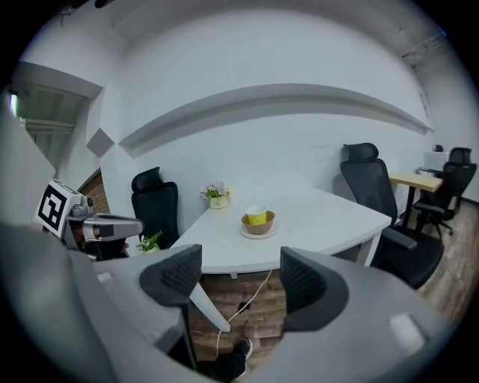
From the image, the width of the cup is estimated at 2.4 inches.
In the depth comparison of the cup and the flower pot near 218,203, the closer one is the cup.
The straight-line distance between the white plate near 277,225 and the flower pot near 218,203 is 17.3 inches.
